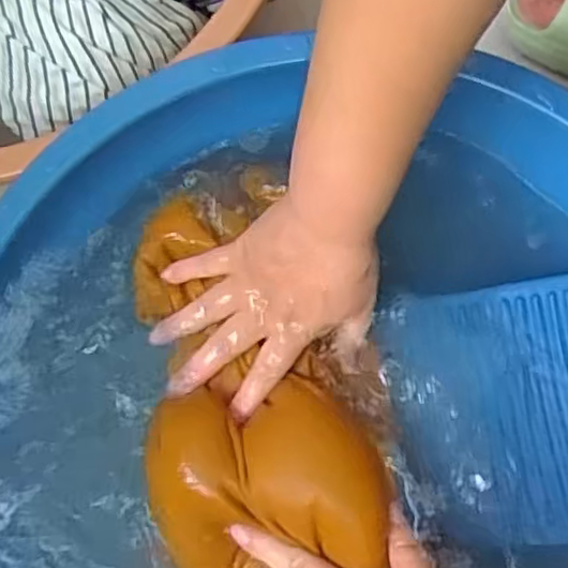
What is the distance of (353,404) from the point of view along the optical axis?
41.5cm

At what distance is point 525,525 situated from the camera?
41.2 cm

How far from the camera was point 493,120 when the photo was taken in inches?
17.41

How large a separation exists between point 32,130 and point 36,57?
56 mm

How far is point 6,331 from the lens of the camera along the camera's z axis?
0.44 m

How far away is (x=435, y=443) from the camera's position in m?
0.41

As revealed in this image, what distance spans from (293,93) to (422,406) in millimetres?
220

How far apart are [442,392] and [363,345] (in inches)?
2.16

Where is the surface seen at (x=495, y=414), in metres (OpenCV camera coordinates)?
(0.126, 0.075, 0.420)

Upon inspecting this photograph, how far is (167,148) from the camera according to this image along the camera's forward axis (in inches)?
18.38

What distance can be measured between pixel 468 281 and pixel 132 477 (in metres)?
0.25

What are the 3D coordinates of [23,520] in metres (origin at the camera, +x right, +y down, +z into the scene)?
(-0.146, 0.130, 0.407)

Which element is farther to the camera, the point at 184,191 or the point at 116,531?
the point at 184,191

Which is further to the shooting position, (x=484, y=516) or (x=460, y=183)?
(x=460, y=183)

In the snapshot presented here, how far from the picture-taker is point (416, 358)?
422mm

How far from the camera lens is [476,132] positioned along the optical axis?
450 mm

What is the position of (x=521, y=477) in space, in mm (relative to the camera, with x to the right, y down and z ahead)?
(139, 110, 415)

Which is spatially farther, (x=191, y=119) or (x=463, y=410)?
(x=191, y=119)

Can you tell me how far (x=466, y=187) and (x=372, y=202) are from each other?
128mm

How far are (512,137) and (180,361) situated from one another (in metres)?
0.26

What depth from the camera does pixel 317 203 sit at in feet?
1.21
